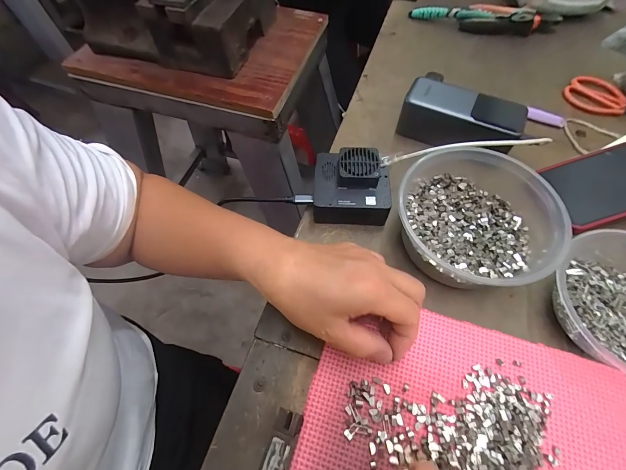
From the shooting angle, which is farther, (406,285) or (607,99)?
(607,99)

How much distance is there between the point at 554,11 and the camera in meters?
0.495

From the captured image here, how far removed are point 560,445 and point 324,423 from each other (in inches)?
6.57

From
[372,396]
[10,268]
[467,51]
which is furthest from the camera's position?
[467,51]

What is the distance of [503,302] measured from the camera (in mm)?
280

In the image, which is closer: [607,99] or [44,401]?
[44,401]

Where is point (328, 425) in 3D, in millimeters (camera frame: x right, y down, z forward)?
(11, 140, 222)

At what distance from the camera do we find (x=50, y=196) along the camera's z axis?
0.661ft

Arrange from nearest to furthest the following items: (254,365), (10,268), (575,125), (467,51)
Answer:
(10,268) < (254,365) < (575,125) < (467,51)

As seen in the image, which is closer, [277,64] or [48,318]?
[48,318]

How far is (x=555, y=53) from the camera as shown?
1.548 ft

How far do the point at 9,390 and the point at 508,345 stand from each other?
0.341 metres

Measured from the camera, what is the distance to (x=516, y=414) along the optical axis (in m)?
0.218

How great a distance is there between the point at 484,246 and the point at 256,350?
233 mm

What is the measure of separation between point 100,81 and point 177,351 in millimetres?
482

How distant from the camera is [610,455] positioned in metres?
0.211

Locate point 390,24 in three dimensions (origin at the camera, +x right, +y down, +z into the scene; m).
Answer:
(0.133, -0.363, 0.520)

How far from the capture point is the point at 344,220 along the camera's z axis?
322 millimetres

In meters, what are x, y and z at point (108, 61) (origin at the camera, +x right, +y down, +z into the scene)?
(-0.361, -0.306, 0.533)

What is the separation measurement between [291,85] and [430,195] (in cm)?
32.9

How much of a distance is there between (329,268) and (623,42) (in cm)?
62.4

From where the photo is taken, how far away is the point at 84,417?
0.201m

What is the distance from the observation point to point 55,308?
0.195 meters
